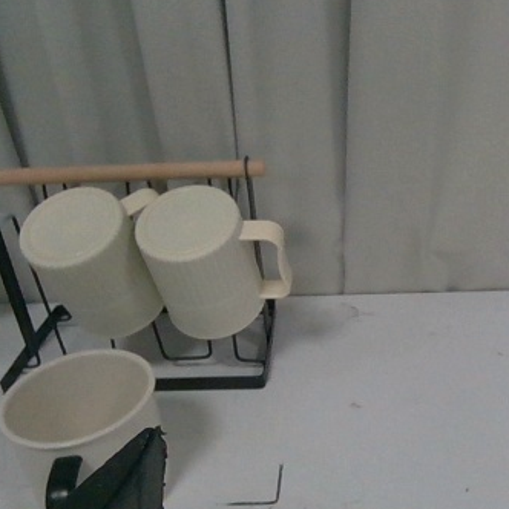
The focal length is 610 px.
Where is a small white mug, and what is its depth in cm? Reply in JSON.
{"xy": [78, 236], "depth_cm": 42.1}
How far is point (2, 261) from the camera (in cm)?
50.4
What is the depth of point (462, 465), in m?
0.436
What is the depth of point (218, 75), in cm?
48.9
